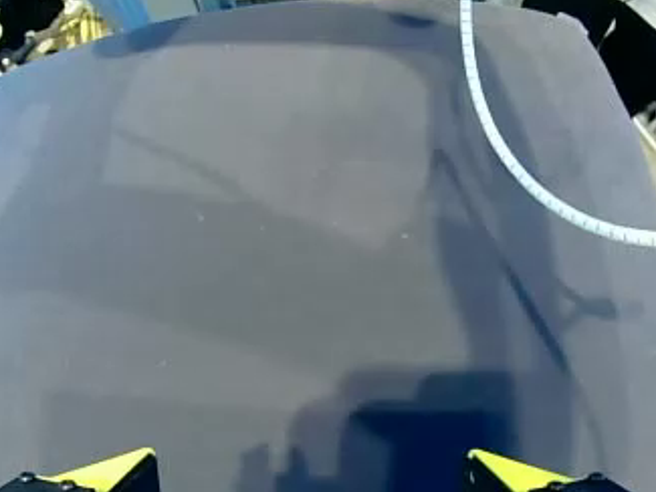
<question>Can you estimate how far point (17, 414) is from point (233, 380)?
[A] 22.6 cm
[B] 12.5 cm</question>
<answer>[A] 22.6 cm</answer>
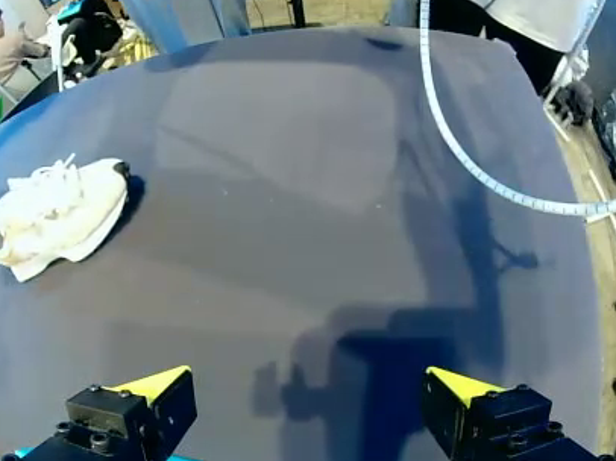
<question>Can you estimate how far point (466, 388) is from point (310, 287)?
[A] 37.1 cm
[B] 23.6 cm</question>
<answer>[B] 23.6 cm</answer>
